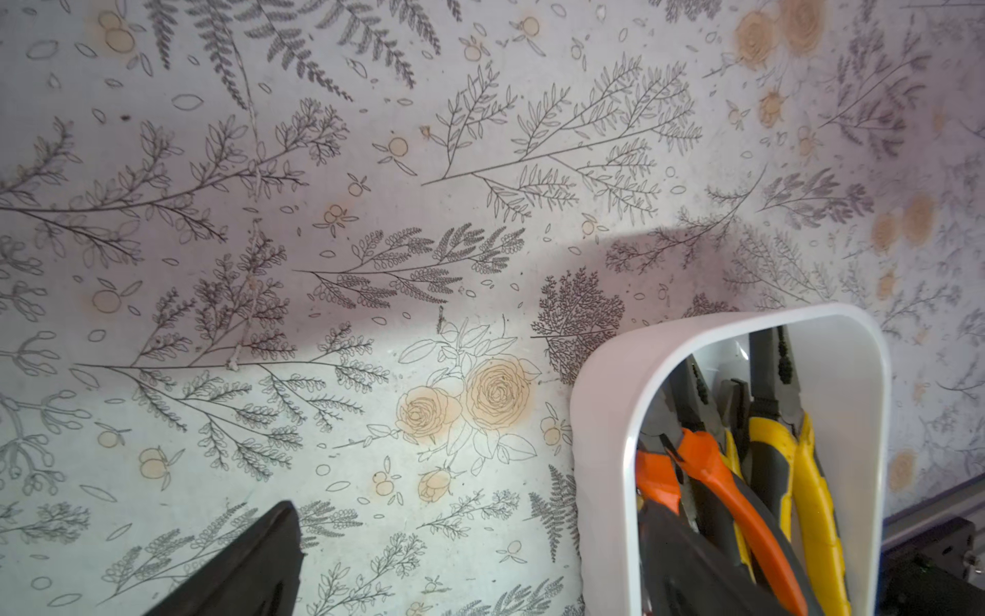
If the gripper visits the pliers at pixel <785, 467> and then comes home, is the homeward part of the trip rightward as seen from the wrist camera?
A) no B) yes
A
Bucketing x into two bins where bin 0 is the right half, which does the pliers at pixel <785, 467> fall in, column 1 or column 0?
A) column 0 B) column 1
A
